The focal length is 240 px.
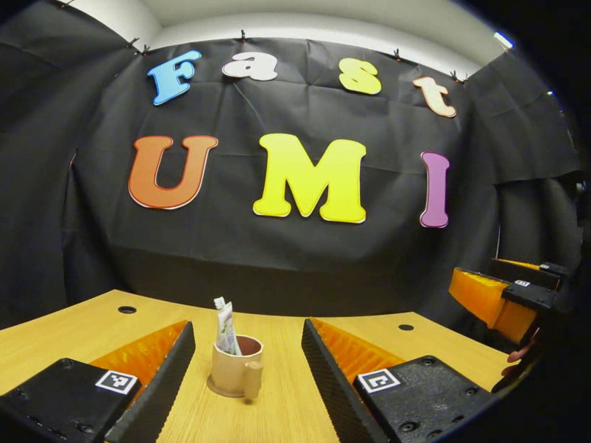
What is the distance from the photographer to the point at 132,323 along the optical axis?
42.0 centimetres

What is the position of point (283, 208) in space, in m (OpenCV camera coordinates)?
(-0.034, -0.044, 0.701)

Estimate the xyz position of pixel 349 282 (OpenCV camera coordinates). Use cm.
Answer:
(17.9, 21.7, 71.7)

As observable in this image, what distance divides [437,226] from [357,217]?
326 millimetres

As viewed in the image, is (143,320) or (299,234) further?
(299,234)

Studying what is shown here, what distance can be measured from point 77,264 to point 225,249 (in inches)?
21.18

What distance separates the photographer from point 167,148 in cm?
66.6

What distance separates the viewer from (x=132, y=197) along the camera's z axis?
619 millimetres

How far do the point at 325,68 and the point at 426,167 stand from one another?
2.022 ft

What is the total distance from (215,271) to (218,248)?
8.0 centimetres

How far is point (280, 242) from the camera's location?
0.682 meters

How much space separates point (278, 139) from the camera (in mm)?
722

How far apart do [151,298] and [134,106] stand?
81.0 centimetres

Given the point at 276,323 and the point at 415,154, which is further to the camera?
the point at 415,154

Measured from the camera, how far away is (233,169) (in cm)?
69.8

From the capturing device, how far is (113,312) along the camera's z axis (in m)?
0.440

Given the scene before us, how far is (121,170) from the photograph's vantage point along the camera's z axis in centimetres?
61.1

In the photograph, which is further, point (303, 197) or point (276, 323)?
point (303, 197)

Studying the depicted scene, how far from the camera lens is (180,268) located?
0.626m

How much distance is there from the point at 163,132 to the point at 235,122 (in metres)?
0.257

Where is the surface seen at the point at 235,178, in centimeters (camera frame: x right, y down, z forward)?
(-18.3, -15.2, 69.4)
